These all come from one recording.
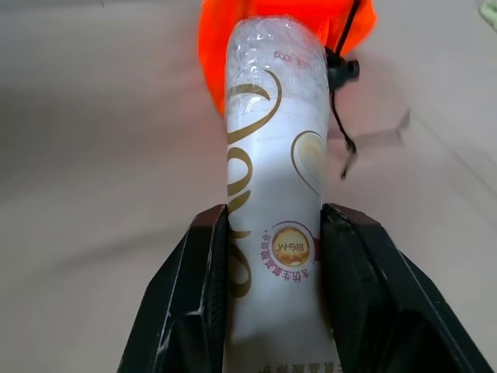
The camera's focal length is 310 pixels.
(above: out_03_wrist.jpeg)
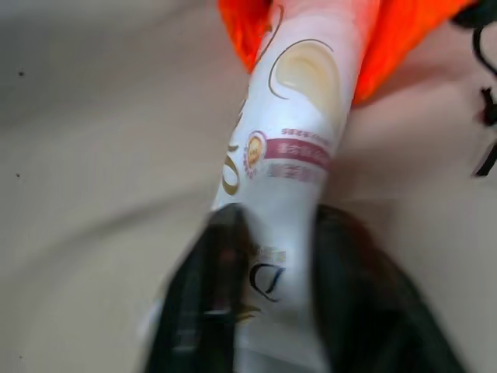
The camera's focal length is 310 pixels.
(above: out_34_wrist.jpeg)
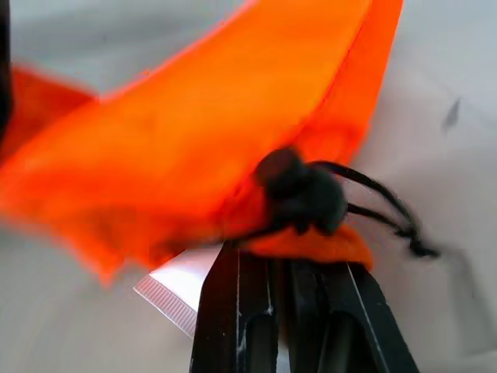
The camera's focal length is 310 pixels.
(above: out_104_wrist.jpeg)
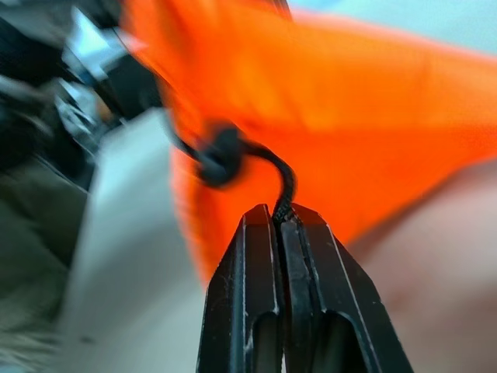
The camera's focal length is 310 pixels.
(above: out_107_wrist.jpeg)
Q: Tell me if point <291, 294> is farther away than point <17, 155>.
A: no
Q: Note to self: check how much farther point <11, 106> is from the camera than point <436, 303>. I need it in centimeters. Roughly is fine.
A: 12cm
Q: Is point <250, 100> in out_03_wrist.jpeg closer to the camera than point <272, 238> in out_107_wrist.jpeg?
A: no
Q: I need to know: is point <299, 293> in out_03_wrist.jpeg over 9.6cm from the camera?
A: no
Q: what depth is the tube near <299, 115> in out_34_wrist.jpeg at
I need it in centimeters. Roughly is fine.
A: 9cm
